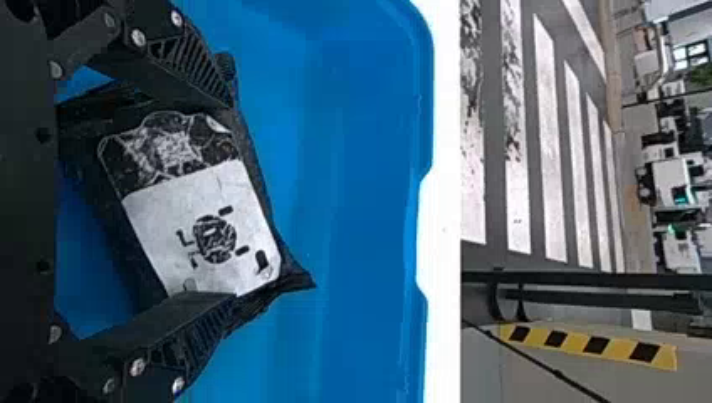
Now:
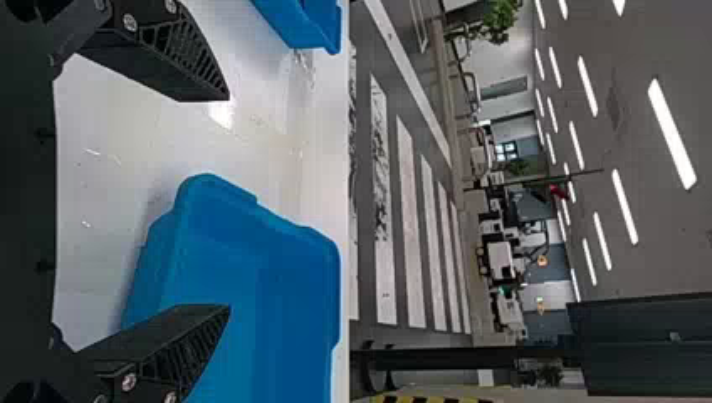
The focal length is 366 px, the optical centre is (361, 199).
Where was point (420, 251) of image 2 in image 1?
[562, 175]
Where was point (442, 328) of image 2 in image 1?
[587, 264]
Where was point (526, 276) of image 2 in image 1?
[708, 213]
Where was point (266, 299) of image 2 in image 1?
[317, 109]
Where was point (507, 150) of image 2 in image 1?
[693, 53]
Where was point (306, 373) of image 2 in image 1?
[376, 212]
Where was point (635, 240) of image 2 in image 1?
out of view
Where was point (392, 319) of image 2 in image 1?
[525, 248]
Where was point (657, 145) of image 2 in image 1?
out of view
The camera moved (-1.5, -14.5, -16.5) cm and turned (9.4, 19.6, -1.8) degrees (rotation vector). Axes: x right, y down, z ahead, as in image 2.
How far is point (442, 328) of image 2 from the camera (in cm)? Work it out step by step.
Match in image 1: (587, 264)
Lens distortion: small
Without the rotation = (587, 264) rotated by (-9.4, -19.6, 1.8) degrees = (442, 320)
Parallax in y = 320 - 328 = -8 px, too small to triangulate
Estimated depth ≈ 442.0 cm
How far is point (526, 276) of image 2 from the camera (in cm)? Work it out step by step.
Match in image 1: (708, 213)
Lens distortion: small
Without the rotation = (708, 213) rotated by (-9.4, -19.6, 1.8) degrees = (526, 272)
Parallax in y = 272 - 276 = -4 px, too small to triangulate
Estimated depth ≈ 901.6 cm
